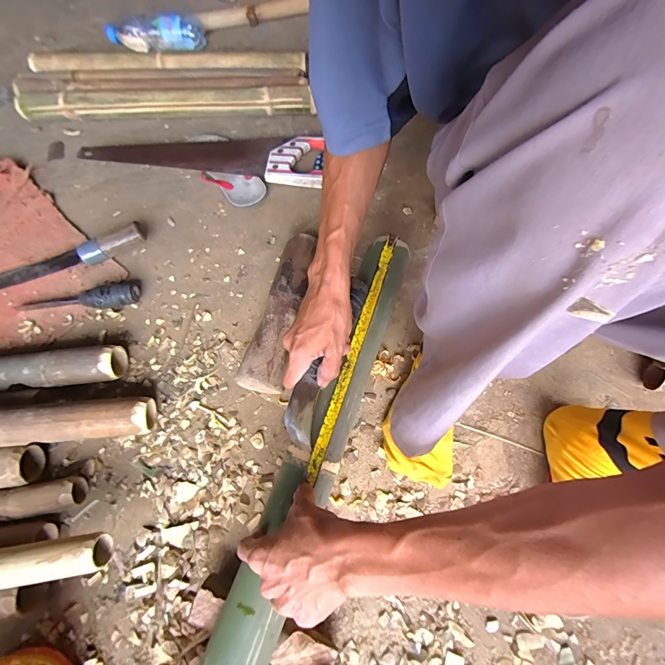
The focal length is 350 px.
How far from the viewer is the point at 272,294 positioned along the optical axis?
0.527 meters

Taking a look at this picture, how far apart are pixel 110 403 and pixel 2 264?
395 mm

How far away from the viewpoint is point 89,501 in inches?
18.53

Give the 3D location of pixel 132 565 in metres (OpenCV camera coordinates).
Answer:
(-0.248, 0.290, 0.438)

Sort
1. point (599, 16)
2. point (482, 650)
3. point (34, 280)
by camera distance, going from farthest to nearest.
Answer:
point (34, 280) → point (482, 650) → point (599, 16)

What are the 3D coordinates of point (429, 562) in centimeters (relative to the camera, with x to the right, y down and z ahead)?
(6.0, 14.3, 21.8)

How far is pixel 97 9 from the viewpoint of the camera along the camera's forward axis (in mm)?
890

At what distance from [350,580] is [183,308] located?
47.8 centimetres

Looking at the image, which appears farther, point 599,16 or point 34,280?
point 34,280

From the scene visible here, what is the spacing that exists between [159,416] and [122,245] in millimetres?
303

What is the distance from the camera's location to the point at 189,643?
392 mm

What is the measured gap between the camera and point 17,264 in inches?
24.58

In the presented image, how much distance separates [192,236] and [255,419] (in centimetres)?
35.9

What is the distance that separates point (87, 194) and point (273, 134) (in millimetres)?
389

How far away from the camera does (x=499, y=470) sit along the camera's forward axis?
474 millimetres

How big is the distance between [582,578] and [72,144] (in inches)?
39.82

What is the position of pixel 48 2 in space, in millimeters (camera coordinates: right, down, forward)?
(-693, -807, 861)

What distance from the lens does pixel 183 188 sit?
2.232 feet

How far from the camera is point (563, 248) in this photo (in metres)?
0.117

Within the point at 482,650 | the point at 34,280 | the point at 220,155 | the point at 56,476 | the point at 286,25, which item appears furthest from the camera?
the point at 286,25

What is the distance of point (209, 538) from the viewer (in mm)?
446

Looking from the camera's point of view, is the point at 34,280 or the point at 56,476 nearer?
the point at 56,476
